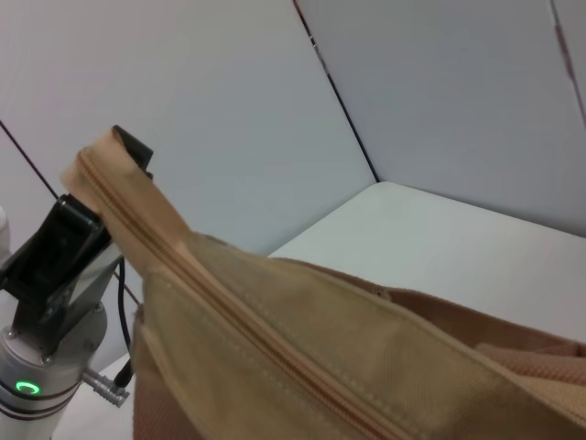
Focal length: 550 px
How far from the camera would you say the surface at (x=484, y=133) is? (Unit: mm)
586 millimetres.
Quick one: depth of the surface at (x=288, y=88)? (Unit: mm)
783 millimetres.
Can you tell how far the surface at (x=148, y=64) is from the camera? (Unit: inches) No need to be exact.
28 inches.
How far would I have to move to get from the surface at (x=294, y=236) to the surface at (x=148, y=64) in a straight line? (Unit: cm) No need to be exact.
32 centimetres.
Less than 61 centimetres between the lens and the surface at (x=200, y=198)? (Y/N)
N.
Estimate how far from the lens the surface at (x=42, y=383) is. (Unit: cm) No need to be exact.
29 centimetres.
